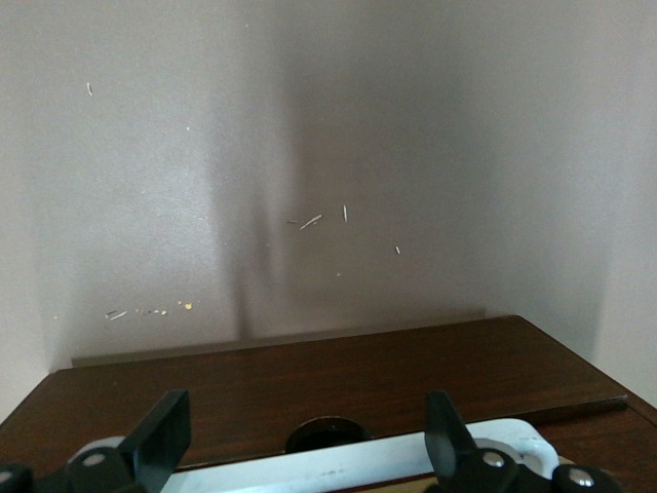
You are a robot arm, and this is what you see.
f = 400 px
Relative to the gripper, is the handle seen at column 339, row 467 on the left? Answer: no
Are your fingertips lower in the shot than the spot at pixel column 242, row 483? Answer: no
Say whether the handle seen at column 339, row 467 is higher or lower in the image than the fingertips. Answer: lower
